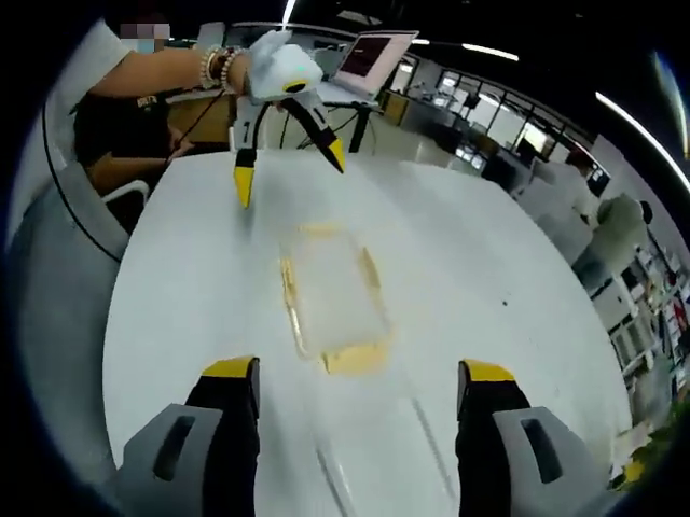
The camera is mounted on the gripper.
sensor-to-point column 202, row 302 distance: 0.2m
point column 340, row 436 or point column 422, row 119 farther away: point column 422, row 119
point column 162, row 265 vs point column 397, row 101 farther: point column 397, row 101
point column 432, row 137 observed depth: 4.3m
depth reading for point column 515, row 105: 3.3m
